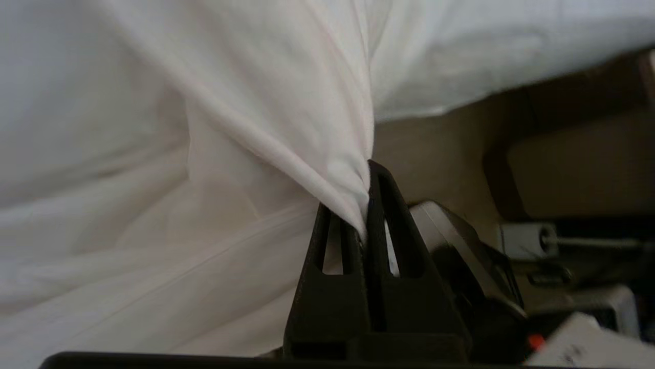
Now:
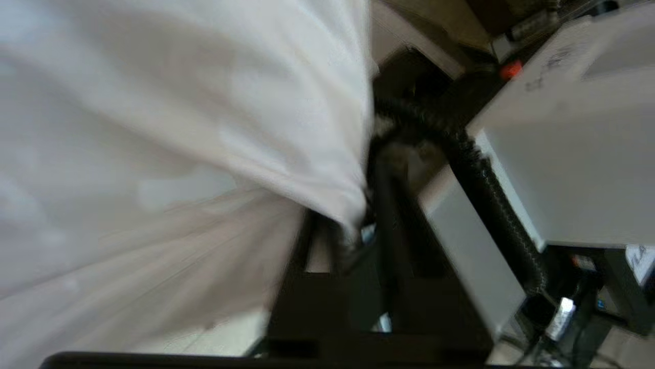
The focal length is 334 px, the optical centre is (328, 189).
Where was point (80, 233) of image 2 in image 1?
out of view
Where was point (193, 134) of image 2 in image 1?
out of view
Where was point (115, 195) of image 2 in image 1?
out of view
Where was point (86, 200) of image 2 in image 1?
out of view
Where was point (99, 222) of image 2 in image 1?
out of view
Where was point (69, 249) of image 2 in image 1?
out of view
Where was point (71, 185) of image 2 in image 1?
out of view
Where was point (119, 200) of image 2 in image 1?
out of view
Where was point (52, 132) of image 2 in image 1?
out of view
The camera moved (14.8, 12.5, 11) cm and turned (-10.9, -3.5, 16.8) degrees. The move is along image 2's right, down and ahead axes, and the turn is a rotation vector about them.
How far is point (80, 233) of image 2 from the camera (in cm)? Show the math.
Match in image 1: out of view, so can't triangulate
Depth by eye ≈ 17.4 cm
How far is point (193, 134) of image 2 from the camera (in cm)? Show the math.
Match in image 1: out of view, so can't triangulate
Depth by eye ≈ 16.4 cm
